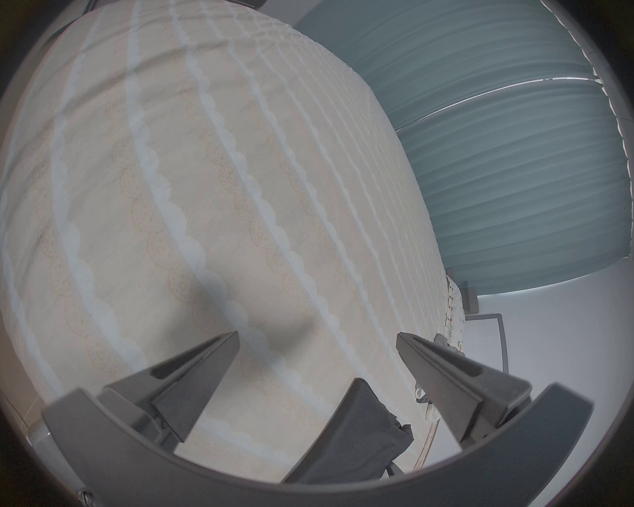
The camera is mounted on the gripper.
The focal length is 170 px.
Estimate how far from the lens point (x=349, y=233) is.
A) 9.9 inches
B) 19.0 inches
A
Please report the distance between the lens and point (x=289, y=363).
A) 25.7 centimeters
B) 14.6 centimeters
B
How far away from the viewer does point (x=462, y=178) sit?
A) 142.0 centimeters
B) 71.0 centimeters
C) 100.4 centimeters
C
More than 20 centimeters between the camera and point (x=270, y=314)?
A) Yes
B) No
B
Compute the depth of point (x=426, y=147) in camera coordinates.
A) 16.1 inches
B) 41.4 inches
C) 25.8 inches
B
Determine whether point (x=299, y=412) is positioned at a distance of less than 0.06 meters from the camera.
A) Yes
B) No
B
